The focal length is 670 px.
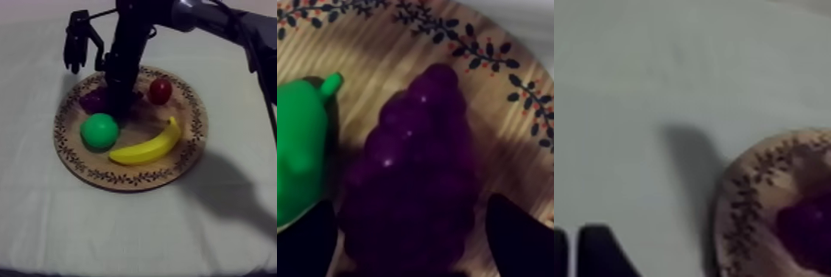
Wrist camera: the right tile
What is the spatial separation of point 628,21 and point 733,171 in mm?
214

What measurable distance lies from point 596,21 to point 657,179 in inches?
7.58

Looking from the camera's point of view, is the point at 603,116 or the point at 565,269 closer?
the point at 565,269

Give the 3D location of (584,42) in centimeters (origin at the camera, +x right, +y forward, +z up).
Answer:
(-8.8, 53.3, 7.8)

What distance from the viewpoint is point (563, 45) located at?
0.518 metres

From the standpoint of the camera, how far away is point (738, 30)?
2.142 feet

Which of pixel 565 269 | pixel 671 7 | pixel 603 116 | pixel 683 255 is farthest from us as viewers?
pixel 671 7

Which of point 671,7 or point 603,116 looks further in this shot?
point 671,7

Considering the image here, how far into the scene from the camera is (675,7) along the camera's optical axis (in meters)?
0.644

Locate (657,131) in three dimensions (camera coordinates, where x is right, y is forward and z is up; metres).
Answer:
(-0.025, 0.478, 0.005)

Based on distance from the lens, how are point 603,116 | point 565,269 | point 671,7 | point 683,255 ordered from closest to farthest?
1. point 565,269
2. point 683,255
3. point 603,116
4. point 671,7

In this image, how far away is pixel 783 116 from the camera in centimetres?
56.0

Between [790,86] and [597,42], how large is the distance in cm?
18.0

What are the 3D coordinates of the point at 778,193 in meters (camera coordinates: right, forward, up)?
(0.059, 0.454, -0.038)

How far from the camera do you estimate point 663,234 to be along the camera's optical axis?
399 mm

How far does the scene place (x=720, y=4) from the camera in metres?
0.684

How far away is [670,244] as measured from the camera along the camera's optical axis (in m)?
0.394

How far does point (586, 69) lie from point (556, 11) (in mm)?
85

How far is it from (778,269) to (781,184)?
0.078 m

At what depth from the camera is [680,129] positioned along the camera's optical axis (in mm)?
488

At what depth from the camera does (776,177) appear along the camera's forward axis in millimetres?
464

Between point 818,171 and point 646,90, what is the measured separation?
0.477 ft
